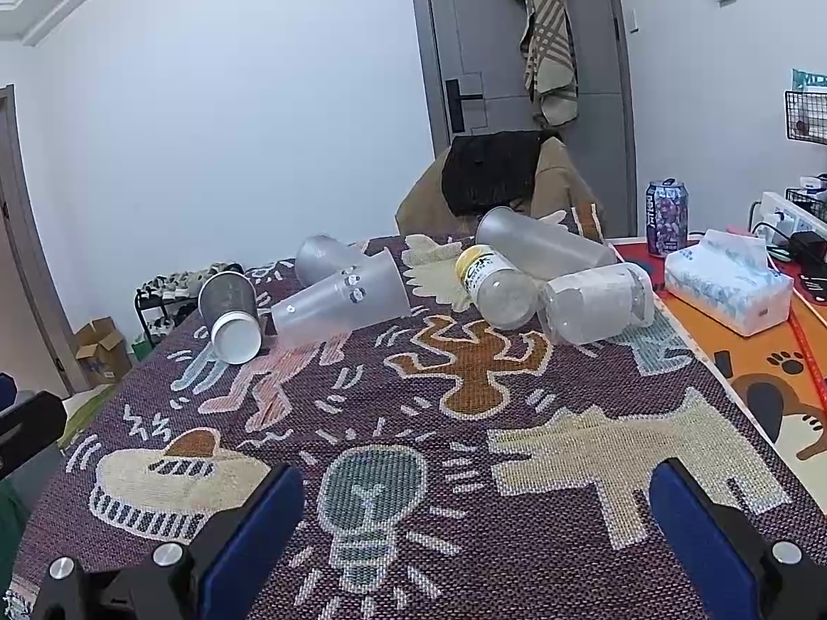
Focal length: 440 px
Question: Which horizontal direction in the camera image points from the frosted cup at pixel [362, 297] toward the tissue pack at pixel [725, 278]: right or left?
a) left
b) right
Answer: b) right

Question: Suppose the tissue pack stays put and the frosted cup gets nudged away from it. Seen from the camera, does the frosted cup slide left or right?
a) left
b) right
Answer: a) left

